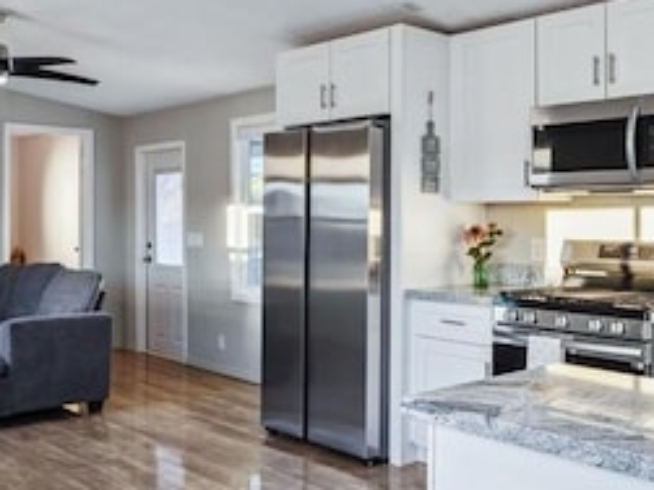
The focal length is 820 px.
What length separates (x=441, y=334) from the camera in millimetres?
4113

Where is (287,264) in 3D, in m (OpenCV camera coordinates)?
(-0.21, 0.10, 4.60)

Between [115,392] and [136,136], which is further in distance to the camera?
[136,136]

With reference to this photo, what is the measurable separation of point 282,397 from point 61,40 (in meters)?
2.77

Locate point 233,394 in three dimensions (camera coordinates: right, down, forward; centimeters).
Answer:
(-65, 105, 598)

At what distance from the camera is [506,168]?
4.12 metres

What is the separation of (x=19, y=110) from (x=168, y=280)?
2.00m

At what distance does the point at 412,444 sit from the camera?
422 centimetres

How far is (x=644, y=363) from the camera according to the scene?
3290 mm

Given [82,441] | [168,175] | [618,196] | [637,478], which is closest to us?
[637,478]

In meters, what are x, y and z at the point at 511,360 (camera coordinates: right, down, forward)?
(0.86, 0.53, 3.80)

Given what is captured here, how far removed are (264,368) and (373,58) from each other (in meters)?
1.86

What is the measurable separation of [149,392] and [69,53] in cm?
247

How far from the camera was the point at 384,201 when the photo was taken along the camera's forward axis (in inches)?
165

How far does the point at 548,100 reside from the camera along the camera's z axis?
3893 millimetres

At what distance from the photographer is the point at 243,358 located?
258 inches

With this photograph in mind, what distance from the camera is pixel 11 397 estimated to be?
5110 millimetres

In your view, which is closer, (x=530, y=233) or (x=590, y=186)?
(x=590, y=186)

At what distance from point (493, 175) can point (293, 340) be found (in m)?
1.42

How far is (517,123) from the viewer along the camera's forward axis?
13.3 feet

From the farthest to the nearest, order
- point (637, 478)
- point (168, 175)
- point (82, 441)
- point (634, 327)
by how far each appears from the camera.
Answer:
1. point (168, 175)
2. point (82, 441)
3. point (634, 327)
4. point (637, 478)

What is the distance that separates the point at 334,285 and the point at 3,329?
217 cm

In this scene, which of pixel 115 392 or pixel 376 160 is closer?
pixel 376 160
